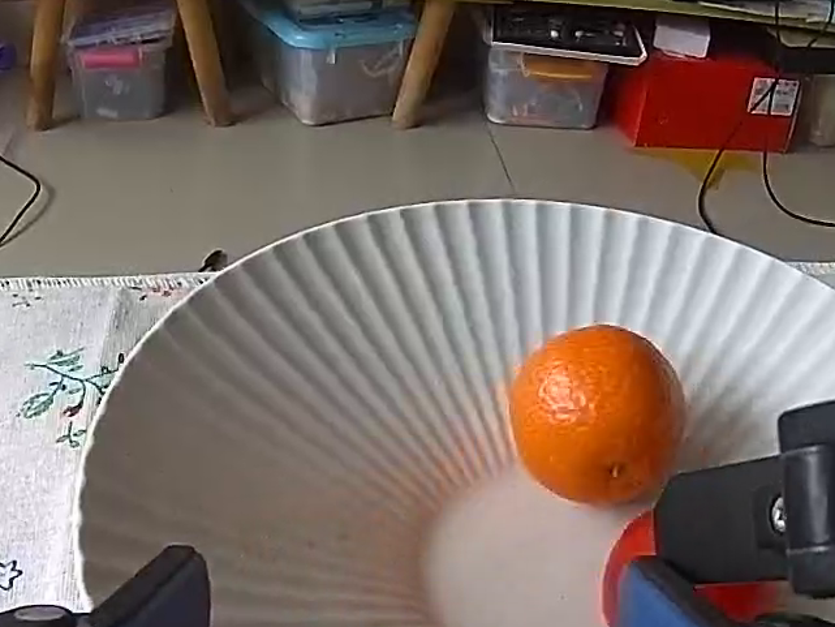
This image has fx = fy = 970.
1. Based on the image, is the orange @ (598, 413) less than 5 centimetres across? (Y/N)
Y
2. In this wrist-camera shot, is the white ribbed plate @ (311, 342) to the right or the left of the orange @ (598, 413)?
left
